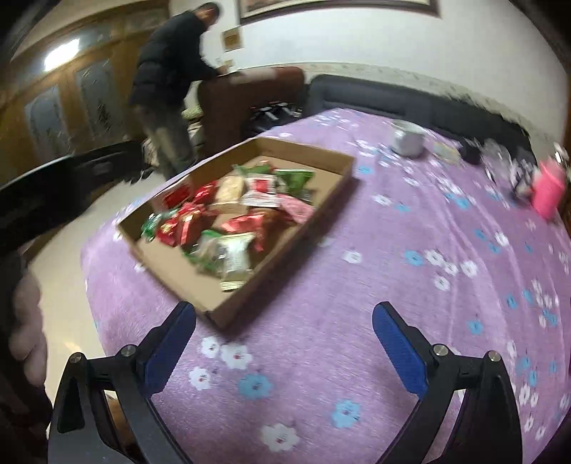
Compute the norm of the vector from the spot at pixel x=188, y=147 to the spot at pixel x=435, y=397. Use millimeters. 1409 mm
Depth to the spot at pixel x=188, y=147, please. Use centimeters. 115.0 cm
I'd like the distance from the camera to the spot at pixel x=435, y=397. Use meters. 0.041 m
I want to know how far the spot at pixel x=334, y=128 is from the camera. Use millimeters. 521 mm
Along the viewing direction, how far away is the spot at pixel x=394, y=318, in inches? 3.4 in
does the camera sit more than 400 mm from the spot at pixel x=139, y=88 yes
